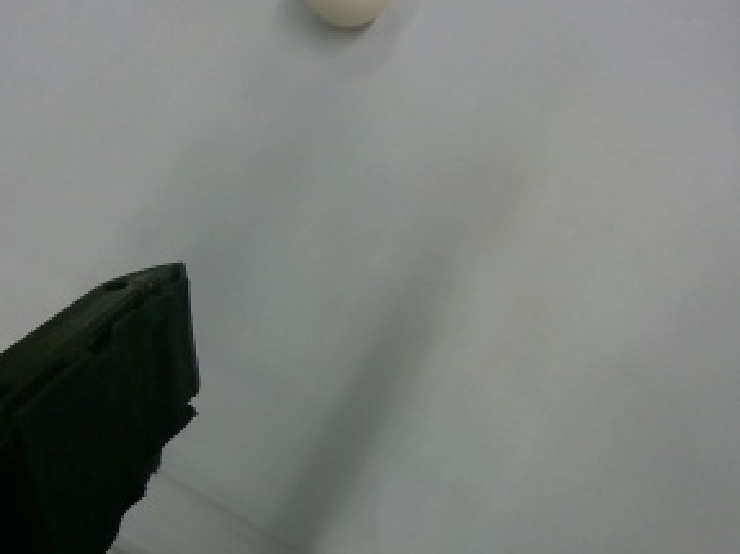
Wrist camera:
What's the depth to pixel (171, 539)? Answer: 22.9 cm
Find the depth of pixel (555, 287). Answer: 23.5 cm
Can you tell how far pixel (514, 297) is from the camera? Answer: 23.5 cm
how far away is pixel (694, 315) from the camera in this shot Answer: 22.9 cm
